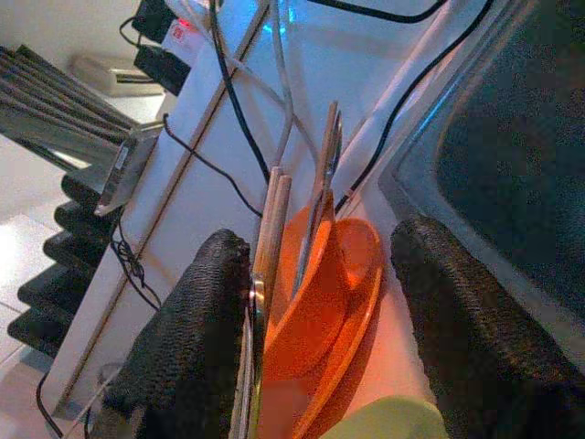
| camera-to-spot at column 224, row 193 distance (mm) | 467 |
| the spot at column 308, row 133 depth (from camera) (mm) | 430 |
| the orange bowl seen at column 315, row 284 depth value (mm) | 232 |
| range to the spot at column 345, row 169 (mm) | 440 |
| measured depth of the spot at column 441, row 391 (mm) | 76 |
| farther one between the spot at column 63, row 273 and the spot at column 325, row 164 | spot at column 63, row 273 |
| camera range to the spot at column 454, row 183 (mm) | 285 |
